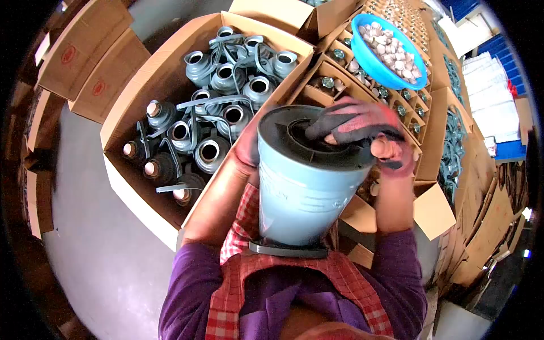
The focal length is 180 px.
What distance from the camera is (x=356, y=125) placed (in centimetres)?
15.5

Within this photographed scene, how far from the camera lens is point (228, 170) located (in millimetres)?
299

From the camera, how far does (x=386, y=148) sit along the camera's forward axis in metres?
0.144

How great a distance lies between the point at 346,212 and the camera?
0.630m

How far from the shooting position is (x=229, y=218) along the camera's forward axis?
31.3 cm

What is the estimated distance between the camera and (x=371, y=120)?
5.98 inches

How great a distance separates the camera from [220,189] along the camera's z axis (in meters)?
0.295

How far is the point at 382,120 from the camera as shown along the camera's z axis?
0.149 metres
